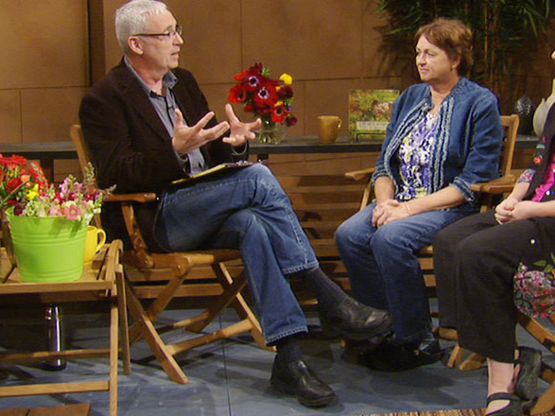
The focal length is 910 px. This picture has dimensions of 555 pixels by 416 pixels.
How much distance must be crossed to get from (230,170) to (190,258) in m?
0.38

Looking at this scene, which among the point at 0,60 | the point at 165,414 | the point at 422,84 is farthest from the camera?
the point at 0,60

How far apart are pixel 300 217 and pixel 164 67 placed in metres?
1.26

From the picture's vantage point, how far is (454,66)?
3.74m

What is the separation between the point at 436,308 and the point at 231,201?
148 centimetres

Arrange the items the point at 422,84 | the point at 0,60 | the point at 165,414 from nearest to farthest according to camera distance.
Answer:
the point at 165,414 → the point at 422,84 → the point at 0,60

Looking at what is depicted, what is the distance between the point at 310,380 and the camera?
332cm

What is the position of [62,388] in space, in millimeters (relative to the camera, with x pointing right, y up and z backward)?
(-753, -632, -3194)

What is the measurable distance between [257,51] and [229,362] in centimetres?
226

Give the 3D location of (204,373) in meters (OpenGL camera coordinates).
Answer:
(-0.29, -0.67, -3.66)

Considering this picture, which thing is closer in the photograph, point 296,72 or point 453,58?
point 453,58

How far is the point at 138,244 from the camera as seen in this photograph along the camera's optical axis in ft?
11.7

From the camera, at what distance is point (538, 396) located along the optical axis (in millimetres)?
3371

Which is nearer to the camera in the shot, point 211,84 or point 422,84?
point 422,84

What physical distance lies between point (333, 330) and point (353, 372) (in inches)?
10.5

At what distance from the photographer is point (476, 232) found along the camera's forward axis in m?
3.40

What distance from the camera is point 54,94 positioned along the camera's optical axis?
5299mm

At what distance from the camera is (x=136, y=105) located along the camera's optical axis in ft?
11.8

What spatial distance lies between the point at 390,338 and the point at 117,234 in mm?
1196

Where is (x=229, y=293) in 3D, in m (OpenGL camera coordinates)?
(-0.20, -0.36, -3.84)

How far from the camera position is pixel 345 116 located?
566cm

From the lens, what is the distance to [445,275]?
11.1ft
